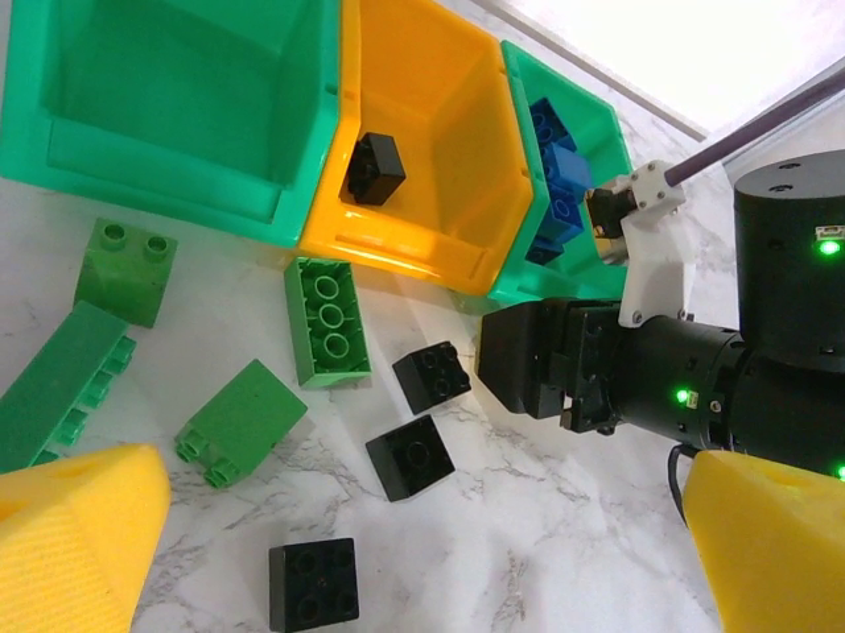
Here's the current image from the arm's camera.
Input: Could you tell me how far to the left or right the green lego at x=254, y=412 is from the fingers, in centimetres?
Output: left by 7 centimetres
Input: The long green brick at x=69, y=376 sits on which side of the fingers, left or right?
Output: left
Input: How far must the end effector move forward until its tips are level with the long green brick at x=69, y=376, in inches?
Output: approx. 3 inches
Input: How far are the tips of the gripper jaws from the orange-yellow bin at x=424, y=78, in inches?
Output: approx. 13 inches
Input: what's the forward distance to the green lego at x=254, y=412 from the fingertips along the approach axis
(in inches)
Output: approx. 4 inches
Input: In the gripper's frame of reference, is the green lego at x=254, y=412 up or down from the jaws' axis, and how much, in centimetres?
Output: down by 6 centimetres
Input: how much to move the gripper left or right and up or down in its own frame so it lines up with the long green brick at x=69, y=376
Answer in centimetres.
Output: left by 13 centimetres, down by 3 centimetres
